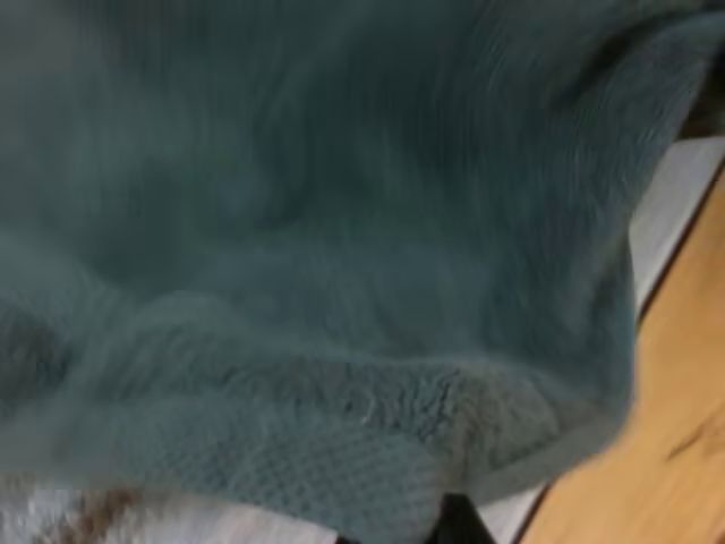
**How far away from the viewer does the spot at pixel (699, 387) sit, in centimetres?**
41.1 cm

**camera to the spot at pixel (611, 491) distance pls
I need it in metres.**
0.360 m

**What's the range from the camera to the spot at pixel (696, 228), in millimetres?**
448 mm

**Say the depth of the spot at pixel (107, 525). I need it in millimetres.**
260 mm

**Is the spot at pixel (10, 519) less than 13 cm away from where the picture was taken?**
No

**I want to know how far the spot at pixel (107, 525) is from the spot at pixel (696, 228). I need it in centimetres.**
38.1 cm

